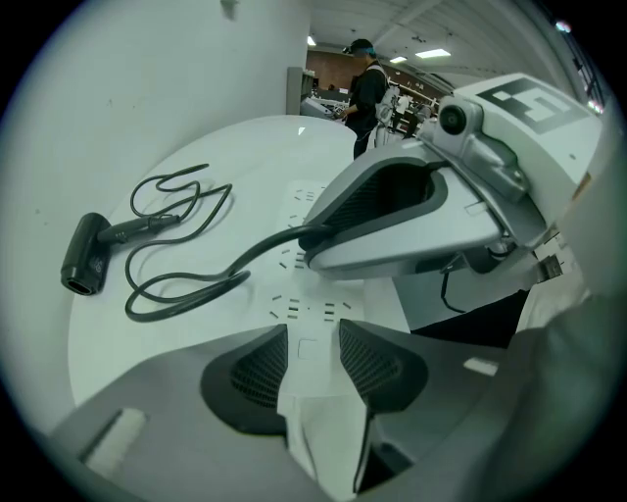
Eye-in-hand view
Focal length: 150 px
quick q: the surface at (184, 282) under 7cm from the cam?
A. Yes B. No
B. No

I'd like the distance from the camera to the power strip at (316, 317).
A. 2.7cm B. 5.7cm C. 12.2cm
C. 12.2cm

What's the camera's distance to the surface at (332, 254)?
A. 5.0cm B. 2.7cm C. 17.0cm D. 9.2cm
D. 9.2cm

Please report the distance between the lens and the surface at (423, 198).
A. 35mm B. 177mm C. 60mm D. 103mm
D. 103mm

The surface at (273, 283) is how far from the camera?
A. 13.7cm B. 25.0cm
A. 13.7cm

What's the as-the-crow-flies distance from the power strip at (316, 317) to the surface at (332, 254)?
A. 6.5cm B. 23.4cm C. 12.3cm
A. 6.5cm

